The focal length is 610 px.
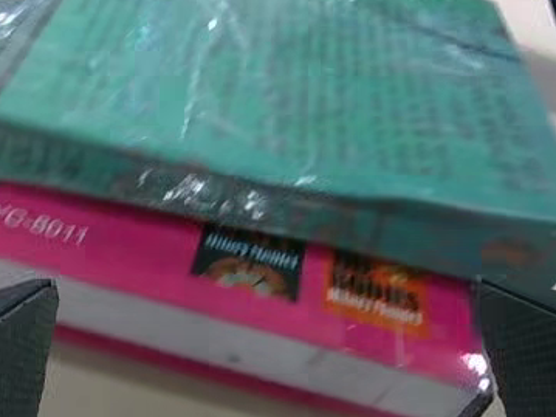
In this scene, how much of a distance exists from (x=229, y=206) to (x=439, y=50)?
0.12m

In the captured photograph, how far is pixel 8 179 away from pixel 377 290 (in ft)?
0.38

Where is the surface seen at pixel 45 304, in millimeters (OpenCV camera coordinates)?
(-36, 15, 90)

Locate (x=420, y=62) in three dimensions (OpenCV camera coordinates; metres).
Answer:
(0.053, -0.055, 0.243)

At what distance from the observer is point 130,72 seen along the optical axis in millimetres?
193

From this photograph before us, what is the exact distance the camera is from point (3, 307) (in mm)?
77

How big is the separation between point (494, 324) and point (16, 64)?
15.3cm

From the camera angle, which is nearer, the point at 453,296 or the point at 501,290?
the point at 501,290

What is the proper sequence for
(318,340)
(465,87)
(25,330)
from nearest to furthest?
(25,330)
(318,340)
(465,87)

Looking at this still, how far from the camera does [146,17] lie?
22.1cm

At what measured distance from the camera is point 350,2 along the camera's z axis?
269 millimetres

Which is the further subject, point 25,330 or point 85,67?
point 85,67

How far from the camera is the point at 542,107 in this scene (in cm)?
23.2

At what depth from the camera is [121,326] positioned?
0.568 ft

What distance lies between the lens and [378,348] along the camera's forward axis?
17.0 centimetres

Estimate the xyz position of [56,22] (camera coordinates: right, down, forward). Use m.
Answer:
(-0.075, -0.063, 0.204)

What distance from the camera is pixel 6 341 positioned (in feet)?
0.24

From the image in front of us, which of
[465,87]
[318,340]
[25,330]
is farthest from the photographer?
[465,87]

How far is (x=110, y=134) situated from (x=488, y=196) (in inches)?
4.31

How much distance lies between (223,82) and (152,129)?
37 millimetres

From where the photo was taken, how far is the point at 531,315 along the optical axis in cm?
8.9

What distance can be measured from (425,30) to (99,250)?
0.551 ft

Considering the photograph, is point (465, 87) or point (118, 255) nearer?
point (118, 255)
